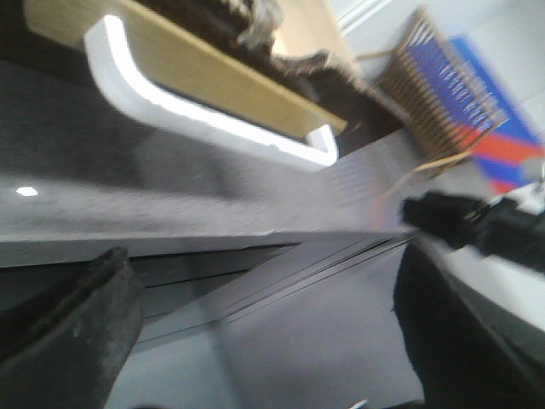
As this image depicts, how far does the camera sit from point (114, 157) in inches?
12.39

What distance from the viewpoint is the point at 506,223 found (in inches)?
16.17

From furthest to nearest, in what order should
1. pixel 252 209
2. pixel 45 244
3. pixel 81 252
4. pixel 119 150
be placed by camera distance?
pixel 252 209
pixel 119 150
pixel 81 252
pixel 45 244

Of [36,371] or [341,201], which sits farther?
[341,201]

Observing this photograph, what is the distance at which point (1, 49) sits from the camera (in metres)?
0.140

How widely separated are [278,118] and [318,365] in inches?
32.22

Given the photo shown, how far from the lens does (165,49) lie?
15.8 cm

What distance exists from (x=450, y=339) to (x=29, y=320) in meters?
0.079

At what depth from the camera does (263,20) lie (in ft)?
0.543

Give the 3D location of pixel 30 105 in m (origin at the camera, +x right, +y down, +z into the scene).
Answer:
(-0.161, -0.053, 0.280)

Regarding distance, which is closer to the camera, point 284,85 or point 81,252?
point 284,85

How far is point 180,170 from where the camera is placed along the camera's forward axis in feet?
1.200

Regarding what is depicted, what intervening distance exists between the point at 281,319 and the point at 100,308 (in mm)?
898

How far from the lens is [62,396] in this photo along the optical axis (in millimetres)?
76

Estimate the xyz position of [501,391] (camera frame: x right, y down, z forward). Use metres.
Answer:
(0.037, 0.034, 0.069)

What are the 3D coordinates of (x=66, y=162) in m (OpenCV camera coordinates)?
(-0.138, -0.015, 0.281)

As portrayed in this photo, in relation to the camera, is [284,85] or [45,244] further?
[45,244]

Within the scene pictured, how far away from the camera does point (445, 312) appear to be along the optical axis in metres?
0.087

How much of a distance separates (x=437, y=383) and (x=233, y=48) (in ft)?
0.447

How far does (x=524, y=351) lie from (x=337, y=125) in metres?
0.212

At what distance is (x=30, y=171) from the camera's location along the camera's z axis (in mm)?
258

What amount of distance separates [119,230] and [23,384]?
0.773ft

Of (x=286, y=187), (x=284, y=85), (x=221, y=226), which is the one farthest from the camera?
(x=286, y=187)
